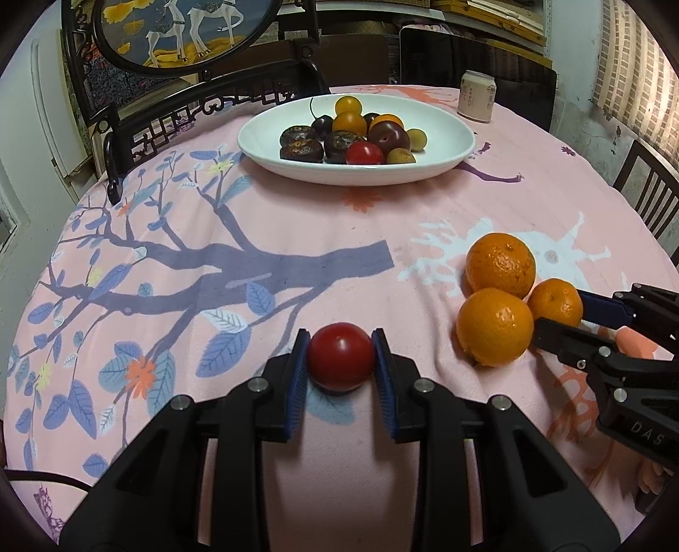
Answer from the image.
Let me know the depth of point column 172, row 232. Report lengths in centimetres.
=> 19.1
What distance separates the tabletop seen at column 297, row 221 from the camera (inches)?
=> 7.4
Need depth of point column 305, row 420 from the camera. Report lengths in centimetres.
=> 10.4
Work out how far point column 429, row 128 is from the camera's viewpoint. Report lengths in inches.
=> 11.2
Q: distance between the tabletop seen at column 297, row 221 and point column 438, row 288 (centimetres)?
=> 10.8
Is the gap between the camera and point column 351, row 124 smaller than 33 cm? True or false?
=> true
